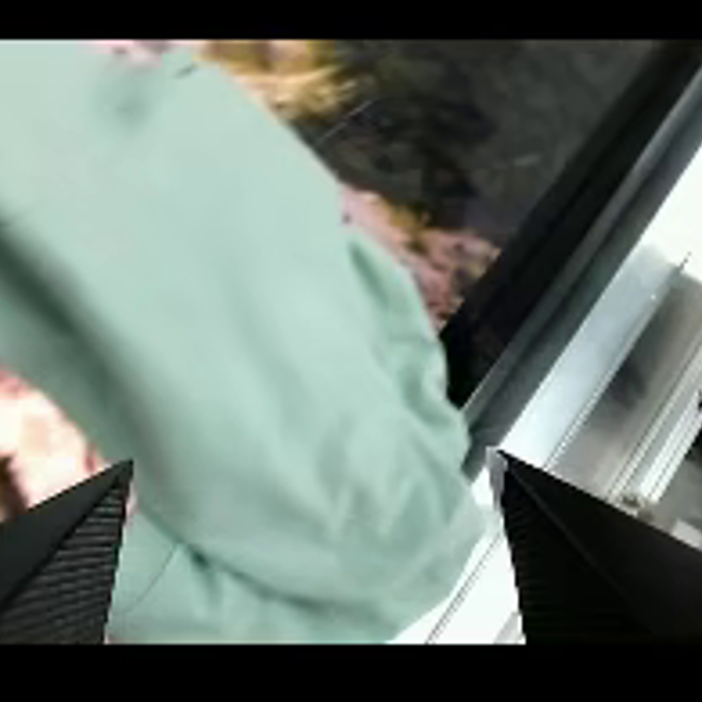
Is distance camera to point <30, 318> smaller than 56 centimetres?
yes
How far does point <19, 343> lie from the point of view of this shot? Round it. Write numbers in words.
thirty-seven centimetres
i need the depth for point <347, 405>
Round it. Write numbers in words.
forty-five centimetres
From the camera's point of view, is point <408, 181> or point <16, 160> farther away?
point <408, 181>
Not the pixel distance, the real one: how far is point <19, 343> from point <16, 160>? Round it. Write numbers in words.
eight centimetres
